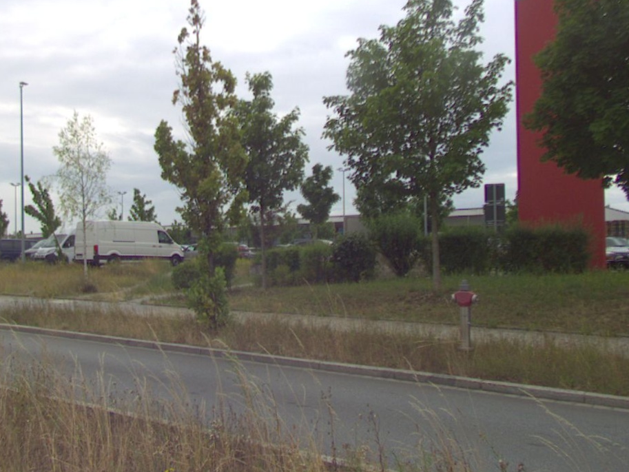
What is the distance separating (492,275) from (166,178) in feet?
38.5

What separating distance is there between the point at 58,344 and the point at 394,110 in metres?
9.31

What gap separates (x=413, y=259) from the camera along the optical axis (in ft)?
78.5

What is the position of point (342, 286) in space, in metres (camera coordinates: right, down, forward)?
(0.77, 1.49, 21.51)

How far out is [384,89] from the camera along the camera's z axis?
16339 mm

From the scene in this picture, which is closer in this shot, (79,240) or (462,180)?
(462,180)

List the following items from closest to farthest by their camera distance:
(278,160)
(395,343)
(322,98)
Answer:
(395,343) < (322,98) < (278,160)

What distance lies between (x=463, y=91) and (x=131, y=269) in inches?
718

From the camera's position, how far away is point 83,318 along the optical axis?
42.9 ft

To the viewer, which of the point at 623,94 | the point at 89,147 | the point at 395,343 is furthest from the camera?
the point at 89,147

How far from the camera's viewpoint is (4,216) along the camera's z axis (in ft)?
132

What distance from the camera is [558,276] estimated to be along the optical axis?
19397 millimetres

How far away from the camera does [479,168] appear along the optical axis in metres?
17.4

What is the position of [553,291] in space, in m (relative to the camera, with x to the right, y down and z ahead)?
(5.30, 1.24, 16.97)

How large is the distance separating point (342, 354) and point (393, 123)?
7.53 meters

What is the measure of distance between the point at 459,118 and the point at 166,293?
10.7 m

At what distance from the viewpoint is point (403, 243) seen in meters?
23.3

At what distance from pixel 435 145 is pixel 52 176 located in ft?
47.7

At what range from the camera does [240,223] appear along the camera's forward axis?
12962 millimetres

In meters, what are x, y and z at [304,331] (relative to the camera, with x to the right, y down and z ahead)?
(-0.19, 1.59, 11.97)

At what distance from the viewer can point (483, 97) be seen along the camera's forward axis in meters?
17.5

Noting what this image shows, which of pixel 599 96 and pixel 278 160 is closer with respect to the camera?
pixel 599 96

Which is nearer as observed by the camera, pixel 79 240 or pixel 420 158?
pixel 420 158
